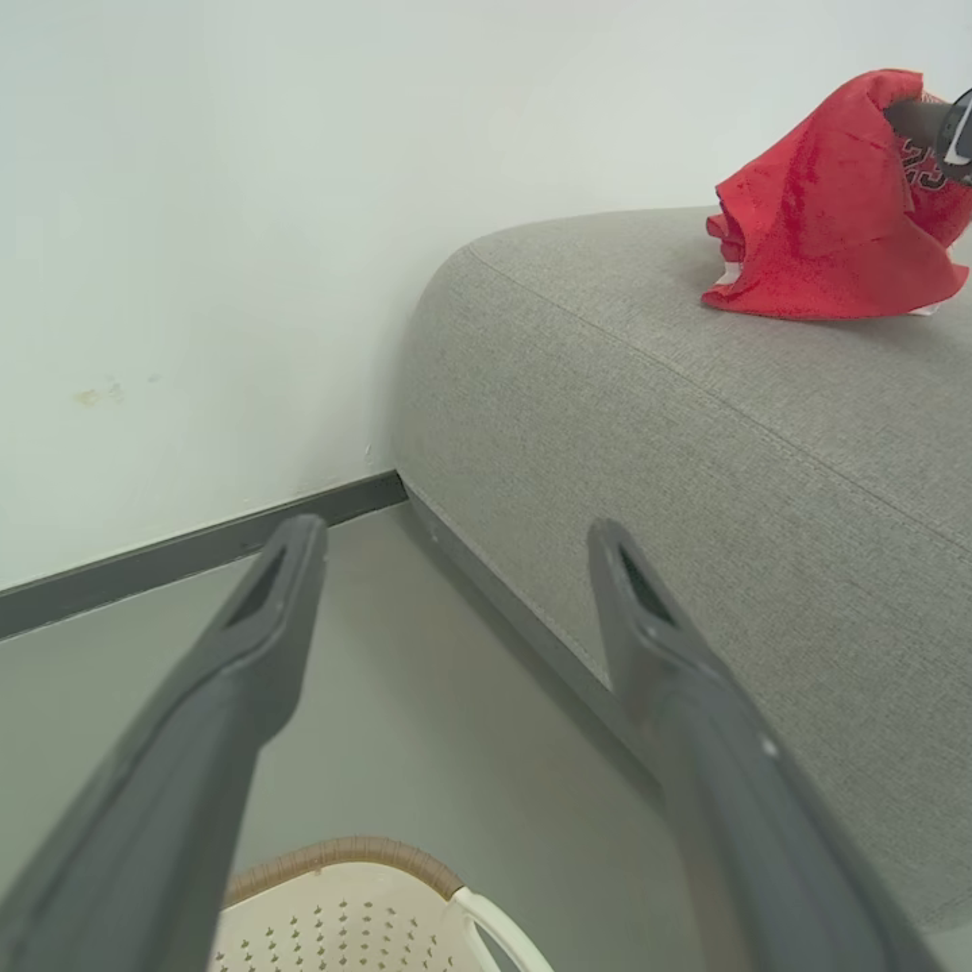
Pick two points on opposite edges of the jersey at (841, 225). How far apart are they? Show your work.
Physical size ≈ 13.9 cm
Endpoints: (836, 318), (849, 80)
Apparent size = √((849 - 836)² + (318 - 80)²) = 238 px
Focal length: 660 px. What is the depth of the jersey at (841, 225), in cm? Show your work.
Depth = focal length · physical size / apparent size = 660 · 13.9 / 238 = 38.5 cm
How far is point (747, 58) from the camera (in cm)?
69.4
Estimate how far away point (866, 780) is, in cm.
34.1
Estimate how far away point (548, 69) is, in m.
0.563
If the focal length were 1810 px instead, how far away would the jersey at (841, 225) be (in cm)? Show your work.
Depth = focal length · physical size / apparent size = 1810 · 13.9 / 238 = 105.7 cm
